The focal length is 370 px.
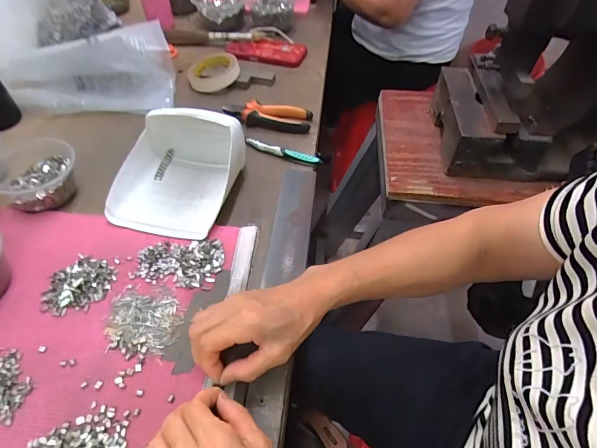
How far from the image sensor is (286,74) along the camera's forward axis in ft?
2.513

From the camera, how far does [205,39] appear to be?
82.9 centimetres

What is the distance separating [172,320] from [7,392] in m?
0.158

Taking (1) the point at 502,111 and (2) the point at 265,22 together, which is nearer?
(1) the point at 502,111

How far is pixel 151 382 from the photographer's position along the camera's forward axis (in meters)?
0.355

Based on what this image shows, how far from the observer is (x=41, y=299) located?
1.332 ft

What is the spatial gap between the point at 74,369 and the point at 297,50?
0.696 meters

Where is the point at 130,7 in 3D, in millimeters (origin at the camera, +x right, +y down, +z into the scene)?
(-456, -587, 985)

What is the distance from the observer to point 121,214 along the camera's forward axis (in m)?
0.480

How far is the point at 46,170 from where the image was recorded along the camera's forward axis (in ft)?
1.711

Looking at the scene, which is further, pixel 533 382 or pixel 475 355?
pixel 475 355

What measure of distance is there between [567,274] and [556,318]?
0.046 metres

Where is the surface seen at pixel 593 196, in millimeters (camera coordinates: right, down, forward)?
(226, -21, 294)

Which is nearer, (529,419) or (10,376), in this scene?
(529,419)

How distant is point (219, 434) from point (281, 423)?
3.79 inches

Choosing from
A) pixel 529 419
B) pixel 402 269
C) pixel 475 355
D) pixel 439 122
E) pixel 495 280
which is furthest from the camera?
pixel 439 122

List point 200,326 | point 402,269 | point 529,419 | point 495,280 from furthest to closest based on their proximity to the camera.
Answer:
1. point 495,280
2. point 402,269
3. point 200,326
4. point 529,419

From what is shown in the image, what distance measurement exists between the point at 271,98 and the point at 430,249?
46.7 cm

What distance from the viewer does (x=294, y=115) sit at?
2.085ft

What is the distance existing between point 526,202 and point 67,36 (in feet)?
3.026

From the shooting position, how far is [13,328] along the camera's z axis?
384 mm

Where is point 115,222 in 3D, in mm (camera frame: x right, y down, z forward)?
(-239, -2, 476)

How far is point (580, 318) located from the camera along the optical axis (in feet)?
0.857
